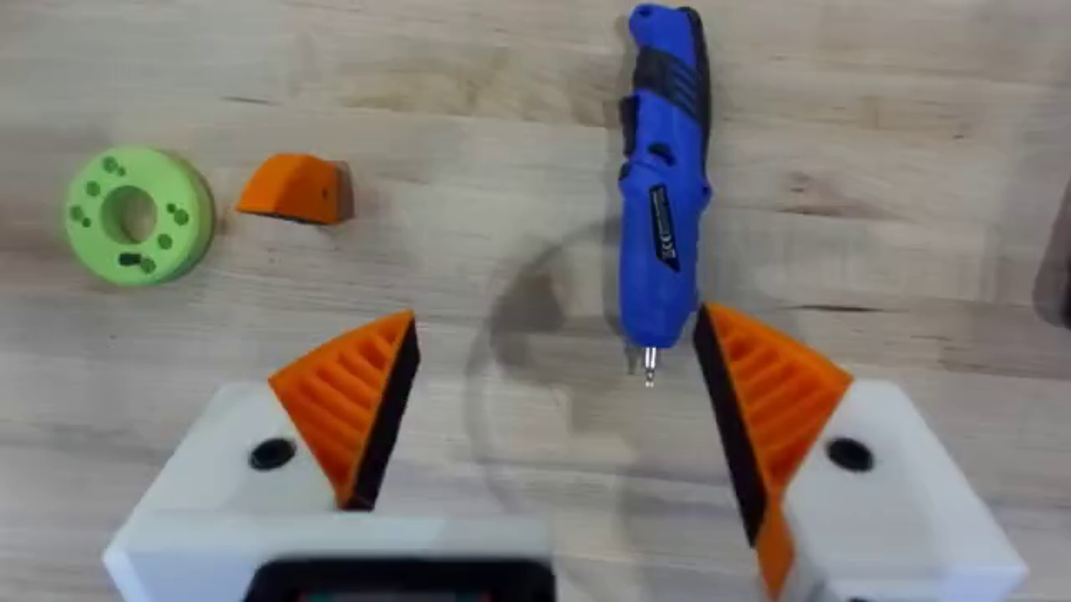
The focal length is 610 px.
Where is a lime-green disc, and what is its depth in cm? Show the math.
Pixel: (128, 173)
Edges: (64, 215), (213, 215)
Span in the image = 213 − 64 = 149 px
Actual span ≈ 9.3 cm
Depth = focal length × actual span ÷ span in the image = 610 × 9.3 ÷ 149 = 38.1 cm
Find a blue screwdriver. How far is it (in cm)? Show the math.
Pixel: (663, 184)
Edges: (623, 194), (710, 194)
Span in the image = 710 − 623 = 87 px
Actual span ≈ 5.2 cm
Depth = focal length × actual span ÷ span in the image = 610 × 5.2 ÷ 87 = 36.5 cm
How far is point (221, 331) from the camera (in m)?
0.413
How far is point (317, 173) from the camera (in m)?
0.372
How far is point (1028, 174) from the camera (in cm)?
38.6
